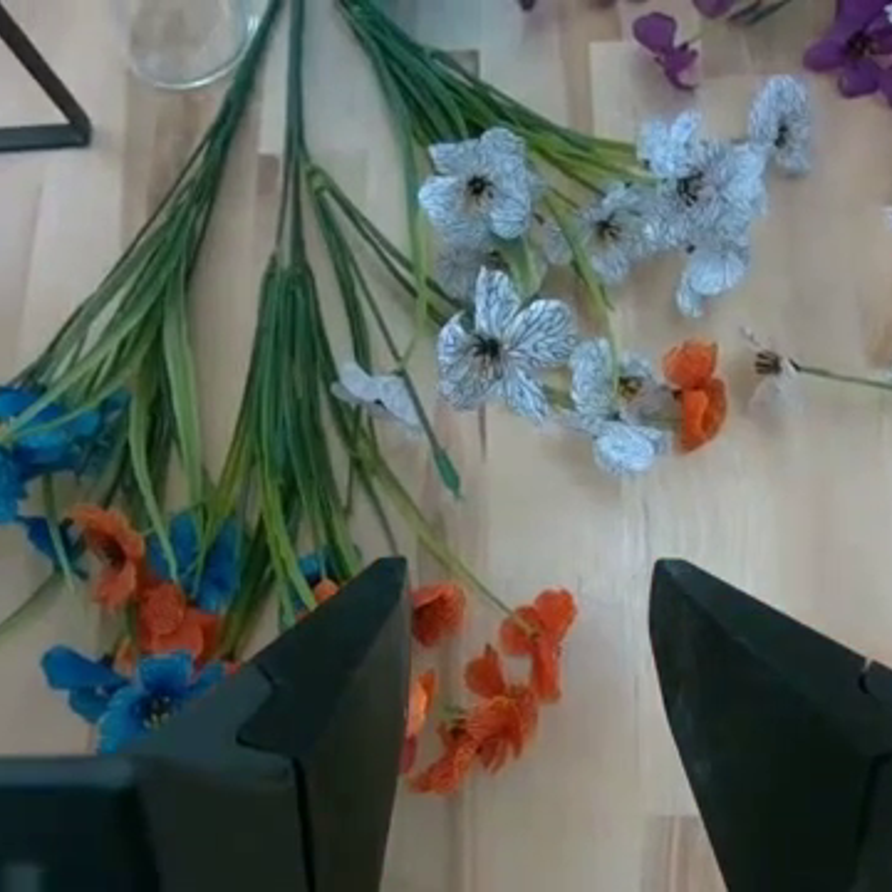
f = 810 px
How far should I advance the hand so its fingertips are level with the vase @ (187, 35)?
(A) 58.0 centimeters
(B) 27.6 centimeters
(B)

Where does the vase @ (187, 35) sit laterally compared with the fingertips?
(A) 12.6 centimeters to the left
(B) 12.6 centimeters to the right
(A)

